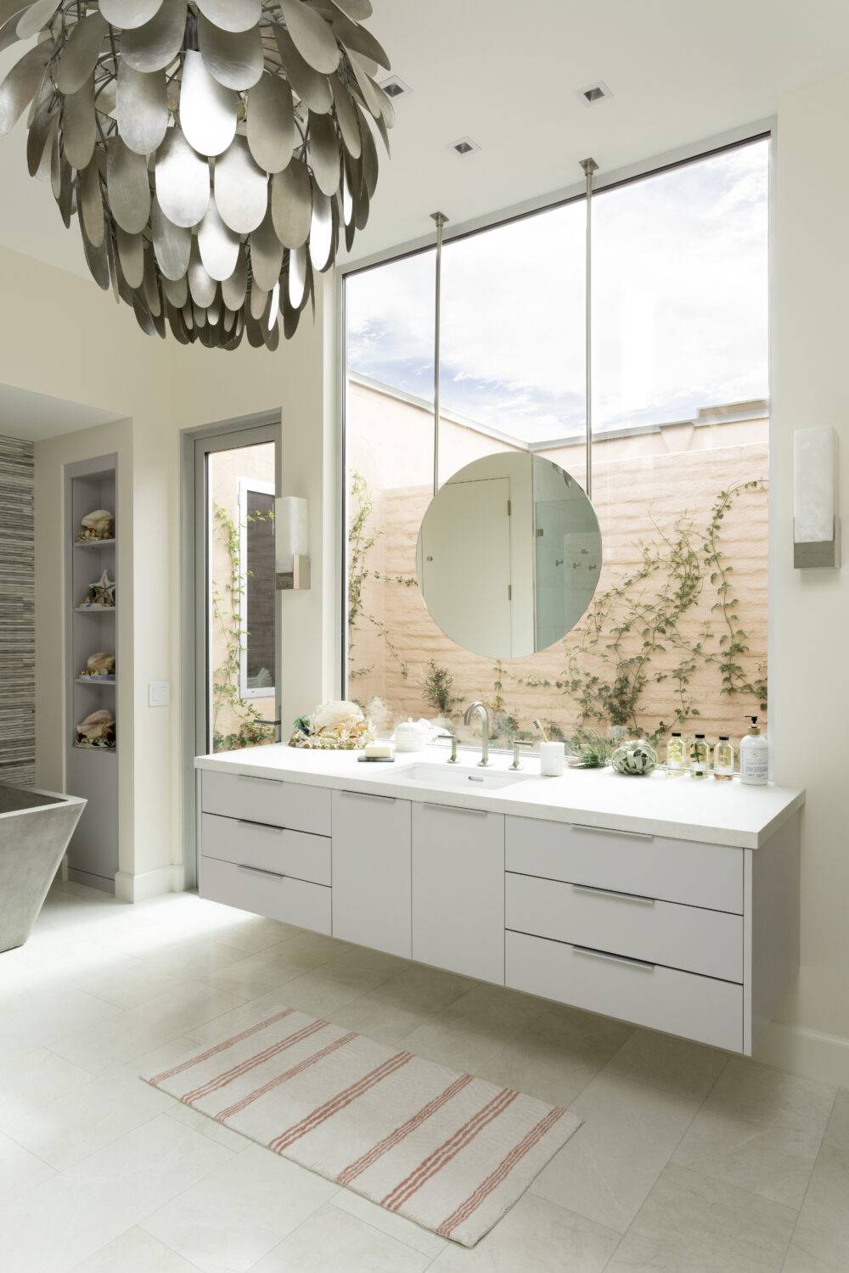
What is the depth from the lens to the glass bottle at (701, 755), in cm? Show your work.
Edges: (701, 733), (699, 777)
True size parallel to the image plane ~ 14.6 cm
Size in the image = sqrt((701 - 699)**2 + (777 - 733)**2) = 44 px
Focal length ~ 830 px
Depth = focal length * true size / size in the image = 830 * 14.6 / 44 = 275.4 cm
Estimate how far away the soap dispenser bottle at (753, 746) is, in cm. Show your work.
Edges: (754, 715), (753, 785)
True size parallel to the image plane ~ 22.0 cm
Size in the image = sqrt((754 - 753)**2 + (785 - 715)**2) = 70 px
Depth = focal length * true size / size in the image = 830 * 22.0 / 70 = 260.9 cm
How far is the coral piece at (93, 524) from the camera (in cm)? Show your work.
Edges: (77, 532), (114, 532)
True size parallel to the image plane ~ 19.1 cm
Size in the image = 114 - 77 = 37 px
Depth = focal length * true size / size in the image = 830 * 19.1 / 37 = 428.5 cm
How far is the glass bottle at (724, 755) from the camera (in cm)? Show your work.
Edges: (723, 735), (723, 780)
True size parallel to the image plane ~ 14.6 cm
Size in the image = 780 - 735 = 45 px
Depth = focal length * true size / size in the image = 830 * 14.6 / 45 = 269.3 cm
